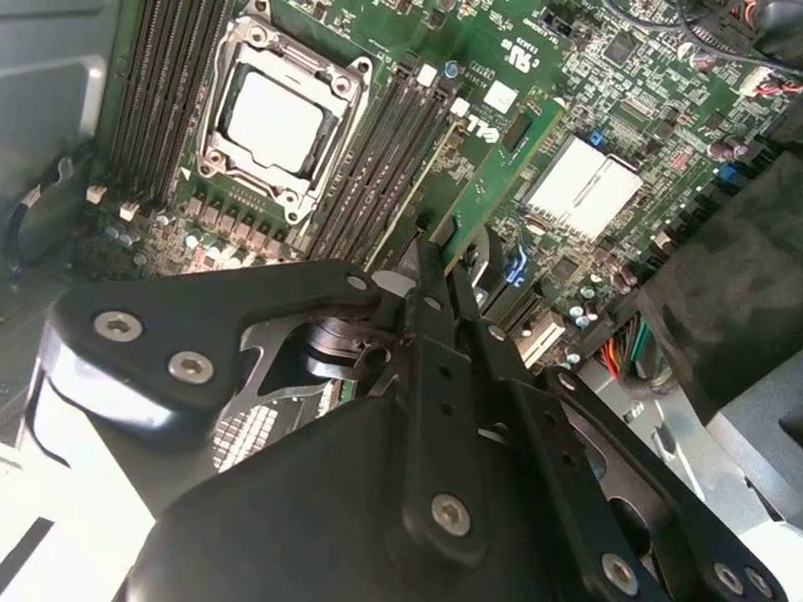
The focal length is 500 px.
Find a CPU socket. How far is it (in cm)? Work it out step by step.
Pixel: (285, 109)
Edge pixels: (251, 188), (303, 47)
Span in the image = sqrt((303 - 251)**2 + (188 - 47)**2) = 150 px
True span ~ 8.1 cm
Distance from the camera = focal length * true span / span in the image = 500 * 8.1 / 150 = 27.0 cm
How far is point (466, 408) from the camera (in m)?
0.088
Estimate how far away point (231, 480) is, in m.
0.064
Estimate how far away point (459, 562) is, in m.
0.061
